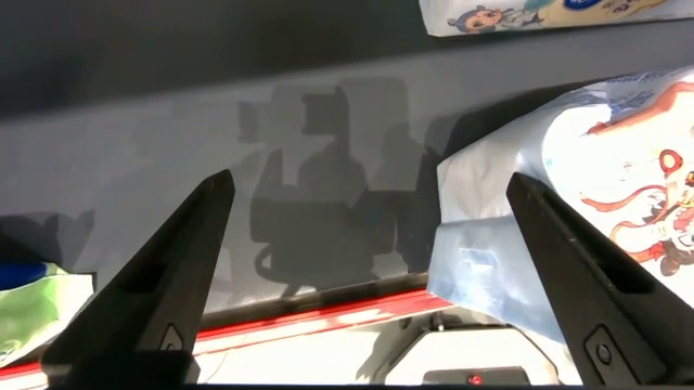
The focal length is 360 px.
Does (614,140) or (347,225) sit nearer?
(614,140)

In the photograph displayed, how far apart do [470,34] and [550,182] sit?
14.9 centimetres

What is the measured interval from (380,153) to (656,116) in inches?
5.19

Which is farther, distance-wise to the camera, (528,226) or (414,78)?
(414,78)

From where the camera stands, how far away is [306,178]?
0.214 meters

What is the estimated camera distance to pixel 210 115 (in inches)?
8.53

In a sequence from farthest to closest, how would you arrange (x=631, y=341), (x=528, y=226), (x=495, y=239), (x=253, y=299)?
(x=253, y=299) > (x=495, y=239) > (x=528, y=226) > (x=631, y=341)

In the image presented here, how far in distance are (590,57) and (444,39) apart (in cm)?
9.6

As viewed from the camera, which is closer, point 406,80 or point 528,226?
point 528,226

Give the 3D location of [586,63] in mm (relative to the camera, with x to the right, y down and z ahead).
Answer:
(155, -89, 231)

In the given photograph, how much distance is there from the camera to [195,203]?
104mm

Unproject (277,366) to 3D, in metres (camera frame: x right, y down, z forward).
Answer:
(-0.042, 0.099, 0.213)

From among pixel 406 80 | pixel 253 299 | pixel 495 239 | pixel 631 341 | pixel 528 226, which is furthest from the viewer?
pixel 406 80

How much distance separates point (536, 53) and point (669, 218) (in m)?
0.155

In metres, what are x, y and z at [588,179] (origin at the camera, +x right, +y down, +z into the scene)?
(0.076, -0.007, 0.113)

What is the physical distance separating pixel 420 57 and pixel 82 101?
209 millimetres

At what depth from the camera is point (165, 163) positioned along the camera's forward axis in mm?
211

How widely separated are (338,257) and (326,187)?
41 millimetres

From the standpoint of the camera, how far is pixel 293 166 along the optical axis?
8.44 inches

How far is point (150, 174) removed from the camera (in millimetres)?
209

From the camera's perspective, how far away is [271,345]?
209 mm

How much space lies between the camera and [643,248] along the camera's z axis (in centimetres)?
11.4

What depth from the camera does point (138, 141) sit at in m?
0.212
